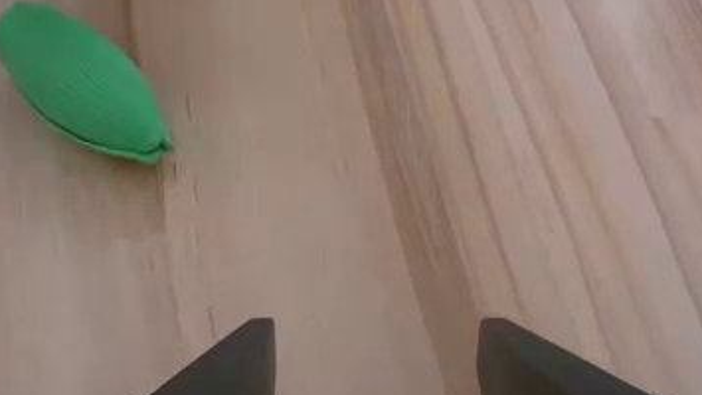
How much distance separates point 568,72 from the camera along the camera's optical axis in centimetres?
37.9

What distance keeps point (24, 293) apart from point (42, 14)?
125 mm

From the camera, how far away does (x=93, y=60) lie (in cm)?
28.3

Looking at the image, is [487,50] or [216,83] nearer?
[216,83]

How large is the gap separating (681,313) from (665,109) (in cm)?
12.1

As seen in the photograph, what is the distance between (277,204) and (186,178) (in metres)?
0.046

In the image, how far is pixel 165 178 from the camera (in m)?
0.309

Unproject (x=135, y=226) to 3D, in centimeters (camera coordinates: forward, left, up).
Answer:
(29.7, 10.1, -1.4)

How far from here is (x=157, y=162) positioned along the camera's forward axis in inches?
12.26

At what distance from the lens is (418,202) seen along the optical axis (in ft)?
1.078

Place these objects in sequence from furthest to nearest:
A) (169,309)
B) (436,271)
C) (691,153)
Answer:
(691,153) → (436,271) → (169,309)

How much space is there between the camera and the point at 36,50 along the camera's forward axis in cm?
28.0

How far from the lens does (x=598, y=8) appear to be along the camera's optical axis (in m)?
0.402

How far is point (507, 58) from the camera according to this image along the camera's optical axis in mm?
375

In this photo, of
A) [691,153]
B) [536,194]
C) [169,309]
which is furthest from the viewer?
[691,153]

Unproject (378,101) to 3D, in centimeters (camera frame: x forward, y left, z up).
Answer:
(34.8, -1.4, 5.1)

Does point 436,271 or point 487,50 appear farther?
point 487,50

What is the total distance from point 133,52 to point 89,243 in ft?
0.349

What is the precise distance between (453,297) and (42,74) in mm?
215

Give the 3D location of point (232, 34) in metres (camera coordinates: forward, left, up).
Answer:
(0.348, 0.064, 0.088)

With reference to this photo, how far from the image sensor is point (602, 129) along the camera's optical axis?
367mm

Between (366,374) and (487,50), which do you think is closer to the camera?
(366,374)

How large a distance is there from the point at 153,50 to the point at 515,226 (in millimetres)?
209
